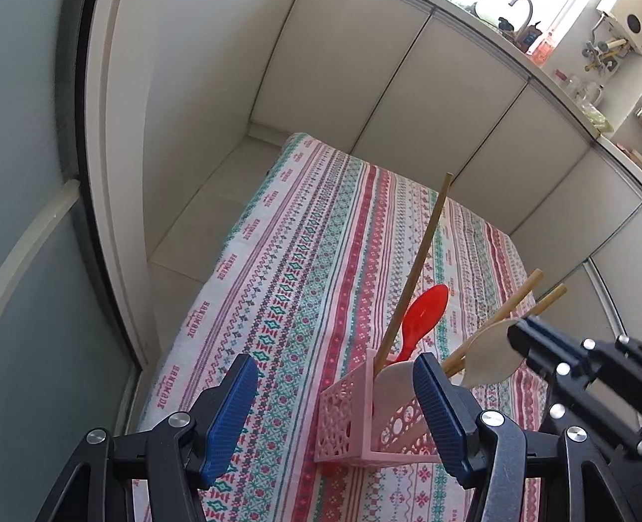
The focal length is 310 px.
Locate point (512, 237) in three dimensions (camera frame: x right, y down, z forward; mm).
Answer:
(865, -121, 1199)

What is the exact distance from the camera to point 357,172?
1.880 feet

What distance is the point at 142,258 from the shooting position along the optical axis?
12.67 inches

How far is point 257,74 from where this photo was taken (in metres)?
0.862

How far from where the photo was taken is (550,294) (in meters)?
0.186

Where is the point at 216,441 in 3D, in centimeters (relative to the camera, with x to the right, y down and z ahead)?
(-2.8, 4.6, 6.6)

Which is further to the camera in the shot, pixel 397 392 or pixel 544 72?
pixel 544 72

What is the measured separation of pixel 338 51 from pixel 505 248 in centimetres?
78.2

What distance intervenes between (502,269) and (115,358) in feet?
2.358

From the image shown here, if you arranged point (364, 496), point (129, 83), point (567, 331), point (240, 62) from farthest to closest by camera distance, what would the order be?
point (567, 331), point (240, 62), point (364, 496), point (129, 83)

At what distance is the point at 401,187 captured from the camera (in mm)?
606

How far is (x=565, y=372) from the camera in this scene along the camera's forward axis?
106mm

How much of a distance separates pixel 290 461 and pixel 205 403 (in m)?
0.195

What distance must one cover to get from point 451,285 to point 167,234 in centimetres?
65.8

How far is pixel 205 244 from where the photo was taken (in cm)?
74.3

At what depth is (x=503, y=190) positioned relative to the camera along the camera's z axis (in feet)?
3.517

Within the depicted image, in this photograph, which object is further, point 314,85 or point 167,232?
point 314,85

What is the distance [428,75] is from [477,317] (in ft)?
2.668

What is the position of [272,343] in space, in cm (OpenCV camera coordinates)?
(-4.7, 8.0, 28.9)

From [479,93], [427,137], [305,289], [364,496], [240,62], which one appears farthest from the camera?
[427,137]

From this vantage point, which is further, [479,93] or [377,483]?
[479,93]

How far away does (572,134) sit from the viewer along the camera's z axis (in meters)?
0.814

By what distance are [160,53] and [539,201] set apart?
1372 millimetres
